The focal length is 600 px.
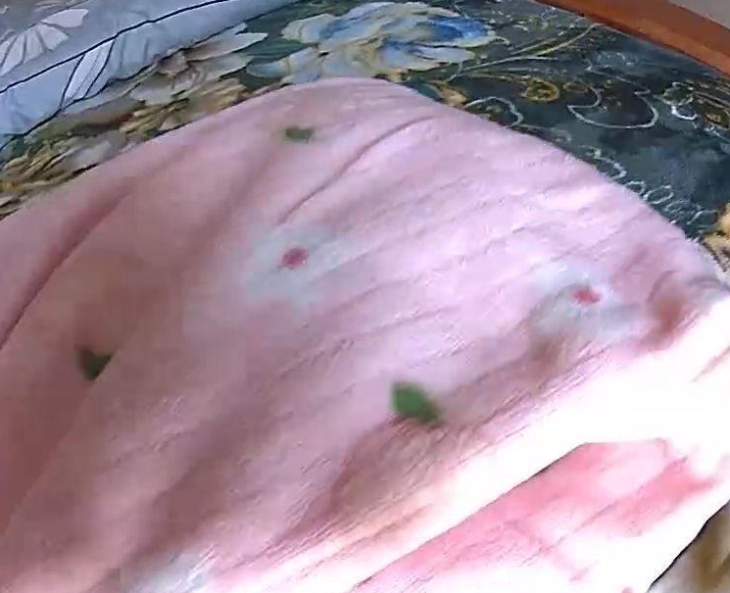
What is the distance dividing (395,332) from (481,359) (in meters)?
0.024

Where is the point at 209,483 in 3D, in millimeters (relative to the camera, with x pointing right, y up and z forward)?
(-36, -43, 130)

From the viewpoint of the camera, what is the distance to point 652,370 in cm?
15.3

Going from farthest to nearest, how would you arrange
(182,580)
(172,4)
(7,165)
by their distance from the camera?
(172,4), (7,165), (182,580)

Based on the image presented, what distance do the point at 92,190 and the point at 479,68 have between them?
31.3 centimetres

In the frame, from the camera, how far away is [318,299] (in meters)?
0.165

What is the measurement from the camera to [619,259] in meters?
0.183

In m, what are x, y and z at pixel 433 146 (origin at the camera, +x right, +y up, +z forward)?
(0.025, 0.055, 0.211)

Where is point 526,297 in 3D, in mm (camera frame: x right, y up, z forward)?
(47, 1, 172)

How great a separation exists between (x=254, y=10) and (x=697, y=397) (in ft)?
1.799

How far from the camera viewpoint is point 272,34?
1.747ft

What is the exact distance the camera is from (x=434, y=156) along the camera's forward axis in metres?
0.207

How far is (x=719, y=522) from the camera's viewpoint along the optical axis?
0.599ft

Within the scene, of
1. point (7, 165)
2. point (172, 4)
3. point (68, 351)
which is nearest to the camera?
point (68, 351)

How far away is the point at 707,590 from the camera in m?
0.168

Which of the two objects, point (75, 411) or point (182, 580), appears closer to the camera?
point (182, 580)

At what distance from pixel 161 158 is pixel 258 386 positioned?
13.1cm

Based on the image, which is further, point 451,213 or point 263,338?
point 451,213

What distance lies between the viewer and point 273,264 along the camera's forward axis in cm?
17.6

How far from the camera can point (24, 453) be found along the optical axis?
0.147 m

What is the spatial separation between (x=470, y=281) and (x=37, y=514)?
132mm

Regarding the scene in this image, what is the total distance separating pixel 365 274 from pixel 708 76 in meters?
0.425

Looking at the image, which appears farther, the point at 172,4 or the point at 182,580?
the point at 172,4
